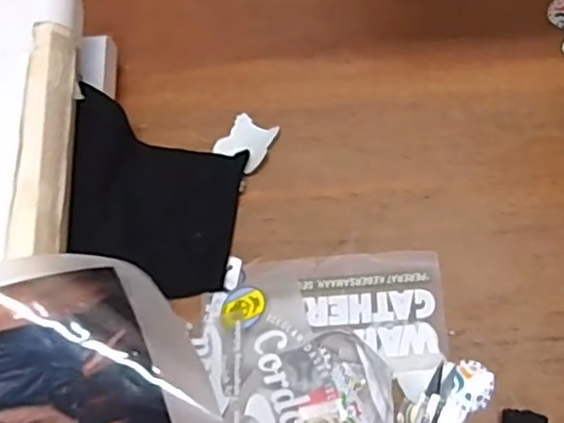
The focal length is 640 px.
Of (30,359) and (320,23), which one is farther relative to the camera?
(320,23)

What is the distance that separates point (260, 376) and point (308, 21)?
510 mm

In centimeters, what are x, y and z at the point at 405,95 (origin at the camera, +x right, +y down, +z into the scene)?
(17.0, -15.9, 85.5)

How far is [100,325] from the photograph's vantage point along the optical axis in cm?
26.0

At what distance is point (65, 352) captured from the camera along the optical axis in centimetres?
25.4

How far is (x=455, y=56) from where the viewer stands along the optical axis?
2.862ft

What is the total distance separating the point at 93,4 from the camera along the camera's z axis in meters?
0.95

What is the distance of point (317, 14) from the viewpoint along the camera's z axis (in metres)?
0.94

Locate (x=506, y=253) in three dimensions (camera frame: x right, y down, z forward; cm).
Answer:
(27.5, 5.2, 75.1)

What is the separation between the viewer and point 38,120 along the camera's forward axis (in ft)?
2.32

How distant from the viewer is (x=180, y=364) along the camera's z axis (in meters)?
0.27

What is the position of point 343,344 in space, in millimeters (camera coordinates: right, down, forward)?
(72, 149, 729)

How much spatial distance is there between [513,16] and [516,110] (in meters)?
0.17

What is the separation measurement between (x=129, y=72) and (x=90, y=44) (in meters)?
0.09

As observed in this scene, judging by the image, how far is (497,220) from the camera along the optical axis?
0.76m

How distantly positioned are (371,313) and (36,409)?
539 millimetres

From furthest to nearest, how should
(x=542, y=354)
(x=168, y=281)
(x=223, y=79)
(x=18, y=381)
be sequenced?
(x=223, y=79), (x=168, y=281), (x=542, y=354), (x=18, y=381)

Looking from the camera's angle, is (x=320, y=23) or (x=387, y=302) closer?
(x=387, y=302)

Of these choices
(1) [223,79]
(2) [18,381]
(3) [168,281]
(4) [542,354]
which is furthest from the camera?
(1) [223,79]

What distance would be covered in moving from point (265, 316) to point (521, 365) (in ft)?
0.98

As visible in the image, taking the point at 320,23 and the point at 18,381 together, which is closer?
the point at 18,381

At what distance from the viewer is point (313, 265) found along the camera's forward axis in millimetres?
775

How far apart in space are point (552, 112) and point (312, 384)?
1.547 feet
